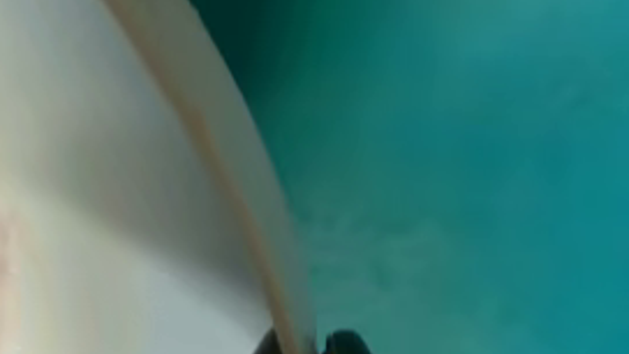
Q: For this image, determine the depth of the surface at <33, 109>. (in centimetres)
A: 10.5 centimetres.
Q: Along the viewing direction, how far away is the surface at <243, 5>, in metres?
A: 0.157 metres.
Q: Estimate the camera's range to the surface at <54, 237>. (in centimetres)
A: 11.4 centimetres.
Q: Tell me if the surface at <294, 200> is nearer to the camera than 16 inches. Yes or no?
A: Yes.
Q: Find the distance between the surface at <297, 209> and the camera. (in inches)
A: 6.9 inches.
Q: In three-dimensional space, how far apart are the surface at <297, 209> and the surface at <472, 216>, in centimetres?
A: 4.0 centimetres.
